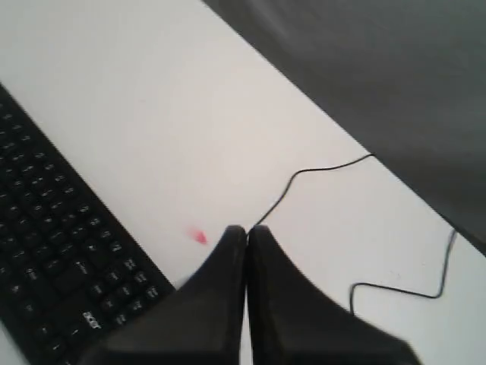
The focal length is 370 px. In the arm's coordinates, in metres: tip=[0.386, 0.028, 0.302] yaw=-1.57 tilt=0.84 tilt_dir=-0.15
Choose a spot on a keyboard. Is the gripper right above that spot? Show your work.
Keyboard: pixel (78, 279)
Going straight down, the gripper lands at: (183, 333)
Offset right in the picture ≈ -0.111 m
Offset up in the picture ≈ 0.046 m
Picture right, in the arm's axes = (cos(yaw), sin(yaw)) = (cos(-1.57), sin(-1.57)) = (0.001, -1.000)
Picture up, in the arm's axes = (-sin(yaw), cos(yaw)) = (1.000, 0.001)
Move = offset right × picture right + offset up × picture up = -0.111 × (0.001, -1.000) + 0.046 × (1.000, 0.001) = (0.046, 0.111) m
Target = tip + move = (0.386, 0.028) + (0.046, 0.111) = (0.432, 0.139) m
Length of the move = √(0.046² + 0.111²) = 0.120 m
Lined up (within 0.02 m)? 0.120 ≥ 0.02, so no
